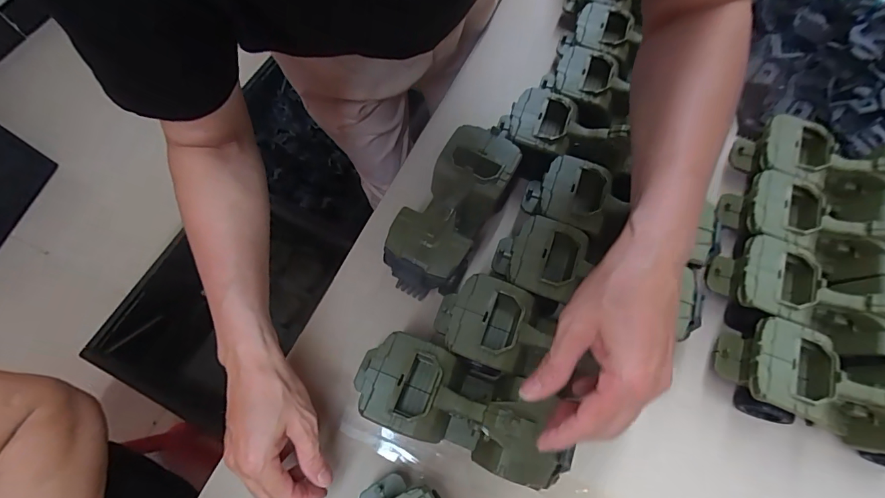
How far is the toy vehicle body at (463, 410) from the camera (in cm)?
39.7
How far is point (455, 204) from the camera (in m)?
0.430
